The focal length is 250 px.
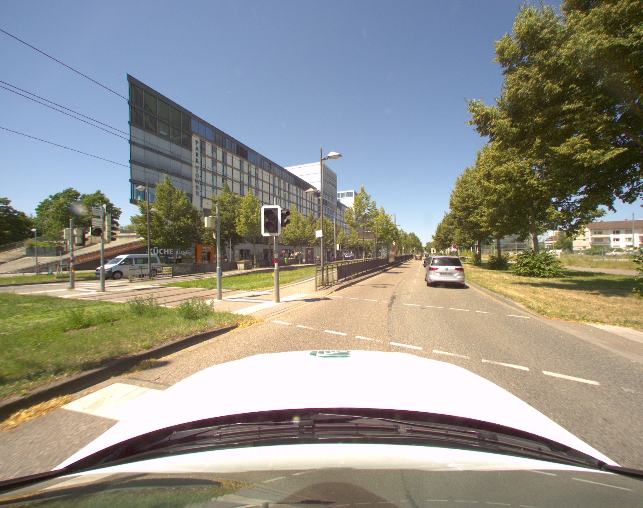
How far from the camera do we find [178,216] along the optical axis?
103 ft

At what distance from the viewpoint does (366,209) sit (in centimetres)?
2123

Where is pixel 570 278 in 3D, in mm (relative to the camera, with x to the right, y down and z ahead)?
(15888, 1541, 15747)

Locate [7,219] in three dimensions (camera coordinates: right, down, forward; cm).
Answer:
(-5855, -636, 4817)

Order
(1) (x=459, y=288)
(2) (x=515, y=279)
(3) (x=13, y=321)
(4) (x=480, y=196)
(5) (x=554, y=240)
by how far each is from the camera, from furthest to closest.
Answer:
(5) (x=554, y=240) > (4) (x=480, y=196) > (2) (x=515, y=279) > (1) (x=459, y=288) > (3) (x=13, y=321)

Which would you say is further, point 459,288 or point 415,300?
point 459,288

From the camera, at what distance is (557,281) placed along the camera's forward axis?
1334cm

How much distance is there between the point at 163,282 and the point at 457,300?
16954mm

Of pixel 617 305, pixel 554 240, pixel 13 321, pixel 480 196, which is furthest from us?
pixel 554 240

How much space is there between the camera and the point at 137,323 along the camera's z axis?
5.31 metres

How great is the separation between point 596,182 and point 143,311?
53.6ft

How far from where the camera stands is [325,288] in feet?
38.5

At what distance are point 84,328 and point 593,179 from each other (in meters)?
16.6

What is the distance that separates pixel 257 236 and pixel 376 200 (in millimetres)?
12972

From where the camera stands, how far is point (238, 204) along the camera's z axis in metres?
38.2

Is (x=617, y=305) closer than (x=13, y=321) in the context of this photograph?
No

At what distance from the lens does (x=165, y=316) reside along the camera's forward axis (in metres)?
5.99

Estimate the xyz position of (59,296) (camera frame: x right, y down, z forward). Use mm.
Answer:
(-10509, 1697, 10330)

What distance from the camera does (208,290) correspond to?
12577 millimetres

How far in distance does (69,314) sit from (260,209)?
20249 millimetres

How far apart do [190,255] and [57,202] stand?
1595 inches

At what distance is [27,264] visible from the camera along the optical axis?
1284 inches

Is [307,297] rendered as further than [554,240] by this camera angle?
No
